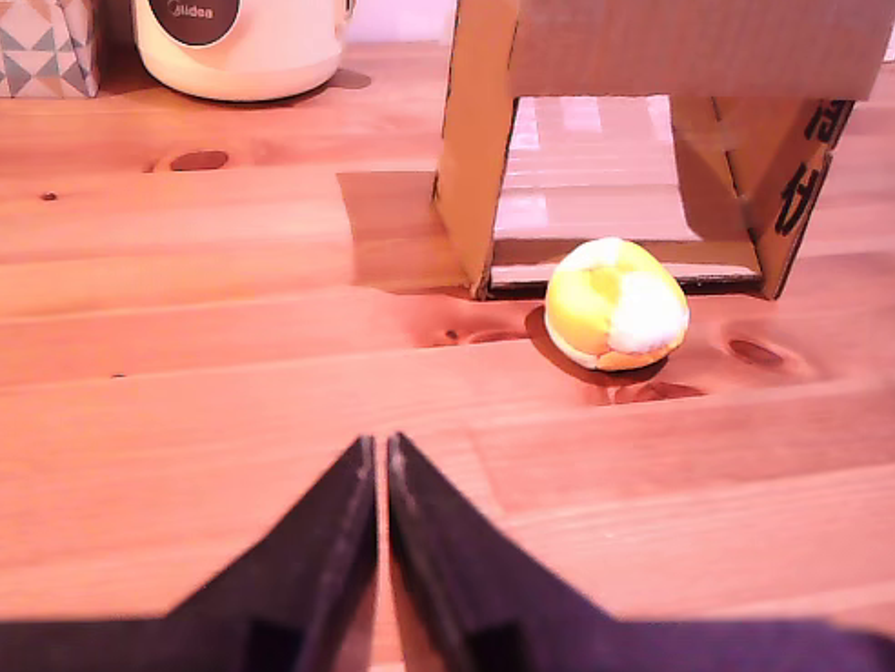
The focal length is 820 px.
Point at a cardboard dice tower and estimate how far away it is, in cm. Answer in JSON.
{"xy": [672, 33], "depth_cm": 32.2}
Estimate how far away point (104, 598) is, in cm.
25.6
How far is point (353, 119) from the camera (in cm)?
55.9
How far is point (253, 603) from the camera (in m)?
0.079
